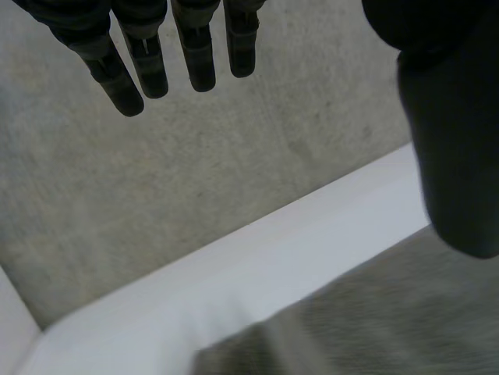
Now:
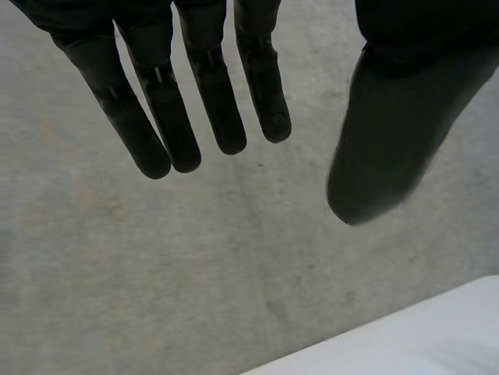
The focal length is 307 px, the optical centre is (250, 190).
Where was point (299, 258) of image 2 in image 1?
[316, 96]
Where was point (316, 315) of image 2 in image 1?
[337, 151]
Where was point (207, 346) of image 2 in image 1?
[237, 189]
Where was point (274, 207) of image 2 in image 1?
[285, 42]
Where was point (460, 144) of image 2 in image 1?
out of view
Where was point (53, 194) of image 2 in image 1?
[38, 40]
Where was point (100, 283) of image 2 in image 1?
[117, 137]
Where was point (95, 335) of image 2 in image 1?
[125, 189]
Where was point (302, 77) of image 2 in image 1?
out of view
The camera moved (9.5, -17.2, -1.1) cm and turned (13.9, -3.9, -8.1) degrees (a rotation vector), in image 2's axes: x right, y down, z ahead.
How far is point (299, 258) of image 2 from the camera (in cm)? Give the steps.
Match in image 1: (316, 96)
Lens distortion: small
With the camera's turn undone = (316, 96) rotated by (-13.9, 3.9, 8.1) degrees = (342, 183)
Disparity in y = 183 - 258 = -75 px
Pixels from centre = 183 - 190 = -7 px
Depth = (focal length * move down - pixels from centre * move ahead) / disparity = (307 * (-17.2) - (-7) * (-1.1)) / (-75) = (-5280.4 - 7.7) / (-75) = -5288.1 / (-75) = 70.5 cm
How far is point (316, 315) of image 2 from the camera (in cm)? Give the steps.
Match in image 1: (337, 151)
Lens distortion: small
With the camera's turn undone = (337, 151) rotated by (-13.9, 3.9, 8.1) degrees = (360, 240)
Disparity in y = 240 - 315 = -75 px
Pixels from centre = 240 - 190 = 50 px
Depth = (focal length * move down - pixels from centre * move ahead) / disparity = (307 * (-17.2) - 50 * (-1.1)) / (-75) = (-5280.4 - (-55)) / (-75) = -5225.4 / (-75) = 69.7 cm
